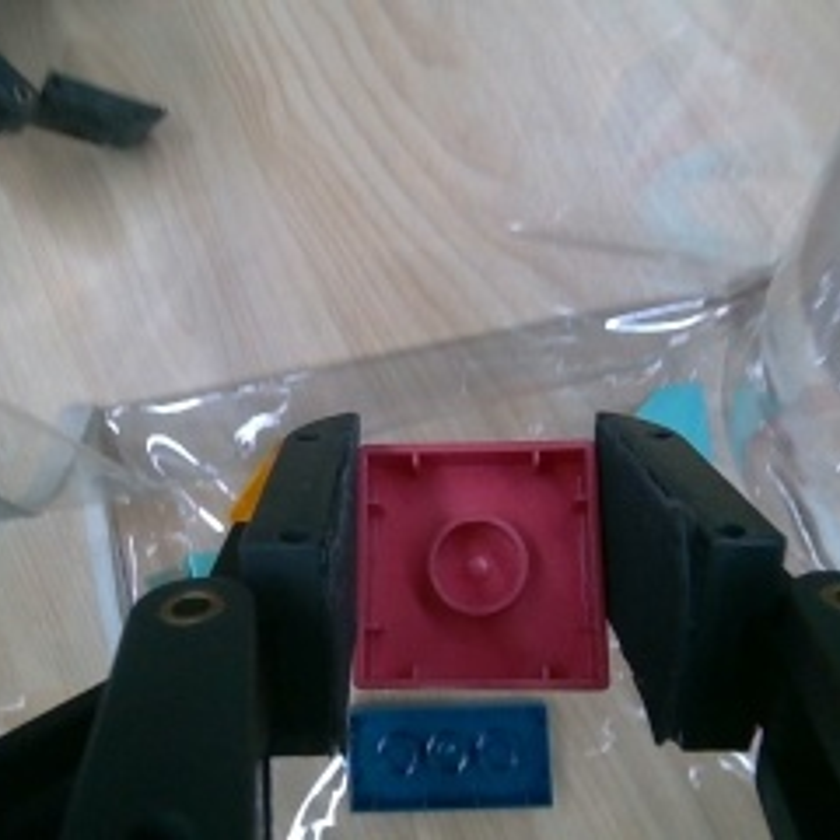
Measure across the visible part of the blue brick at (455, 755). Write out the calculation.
True size ~ 6.3 cm
Edge pixels: (350, 759), (546, 753)
Size in pixels = sqrt((546 - 350)**2 + (759 - 753)**2) = 196 px
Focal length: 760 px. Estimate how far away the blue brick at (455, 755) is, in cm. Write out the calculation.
Depth = focal length * true size / size in pixels = 760 * 6.3 / 196 = 24.4 cm
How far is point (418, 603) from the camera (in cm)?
9.3
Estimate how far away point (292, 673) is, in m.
0.074
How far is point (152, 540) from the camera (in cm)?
26.3
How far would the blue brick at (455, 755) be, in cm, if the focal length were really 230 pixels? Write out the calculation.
Depth = focal length * true size / size in pixels = 230 * 6.3 / 196 = 7.4 cm
